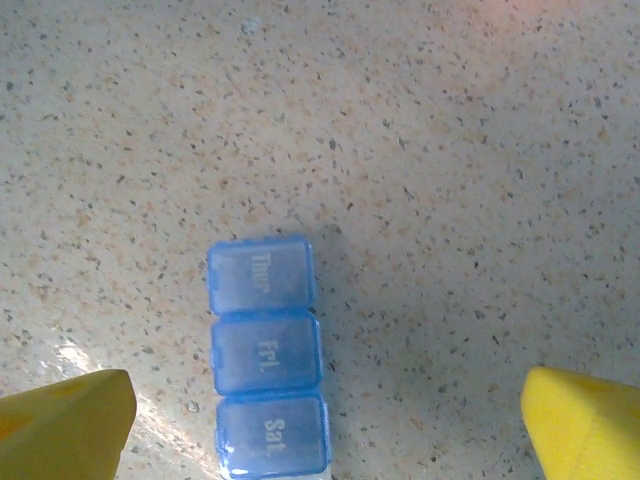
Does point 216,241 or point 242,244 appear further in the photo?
point 216,241

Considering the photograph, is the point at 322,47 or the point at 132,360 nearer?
the point at 132,360

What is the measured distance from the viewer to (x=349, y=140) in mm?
177

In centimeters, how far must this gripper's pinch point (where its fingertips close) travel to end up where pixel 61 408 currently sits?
5.4

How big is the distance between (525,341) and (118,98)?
0.695 feet

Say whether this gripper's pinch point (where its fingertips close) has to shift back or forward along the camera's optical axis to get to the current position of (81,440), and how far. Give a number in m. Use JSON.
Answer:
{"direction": "back", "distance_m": 0.019}

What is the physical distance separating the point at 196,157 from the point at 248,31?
67mm

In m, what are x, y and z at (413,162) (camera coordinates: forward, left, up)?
(0.175, -0.041, 0.037)

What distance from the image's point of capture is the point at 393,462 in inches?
6.12

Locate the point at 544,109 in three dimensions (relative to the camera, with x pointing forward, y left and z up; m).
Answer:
(0.178, -0.103, 0.062)

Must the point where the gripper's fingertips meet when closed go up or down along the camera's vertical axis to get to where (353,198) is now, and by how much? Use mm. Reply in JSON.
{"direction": "up", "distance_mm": 55}

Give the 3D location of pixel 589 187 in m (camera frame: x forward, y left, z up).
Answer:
(0.172, -0.119, 0.025)

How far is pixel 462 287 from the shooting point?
16.6cm

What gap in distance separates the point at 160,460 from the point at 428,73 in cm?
20.4

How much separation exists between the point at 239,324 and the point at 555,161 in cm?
15.4

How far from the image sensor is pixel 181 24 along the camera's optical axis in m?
0.188

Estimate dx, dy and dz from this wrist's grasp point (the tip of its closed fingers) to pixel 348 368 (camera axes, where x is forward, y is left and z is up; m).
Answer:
(0.069, -0.010, -0.017)

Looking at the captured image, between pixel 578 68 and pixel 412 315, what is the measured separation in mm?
140

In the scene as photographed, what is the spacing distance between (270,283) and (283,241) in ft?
0.054

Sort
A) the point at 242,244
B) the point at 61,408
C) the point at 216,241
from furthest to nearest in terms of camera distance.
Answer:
the point at 216,241 → the point at 242,244 → the point at 61,408

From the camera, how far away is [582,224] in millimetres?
170

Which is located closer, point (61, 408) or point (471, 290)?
point (61, 408)

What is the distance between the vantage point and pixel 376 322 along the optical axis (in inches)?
6.47

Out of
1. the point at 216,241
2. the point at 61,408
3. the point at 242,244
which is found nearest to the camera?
the point at 61,408

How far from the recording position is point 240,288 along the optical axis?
14.6cm

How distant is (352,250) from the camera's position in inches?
6.67

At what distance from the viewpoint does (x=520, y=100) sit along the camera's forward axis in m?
0.179
